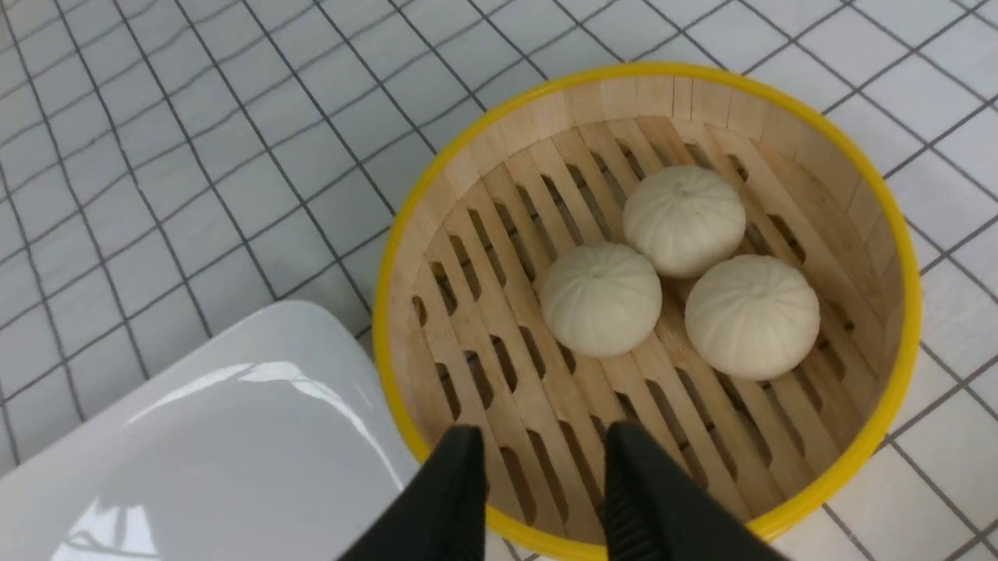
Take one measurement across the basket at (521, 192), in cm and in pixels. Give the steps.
Actual size: about 21.7 cm
Opposite edges: (374, 340), (918, 276)
Size in the image = sqrt((918 - 374)^2 + (340 - 276)^2) = 548 px
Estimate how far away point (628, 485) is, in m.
0.096
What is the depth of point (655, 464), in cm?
9.8
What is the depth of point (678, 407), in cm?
30.1
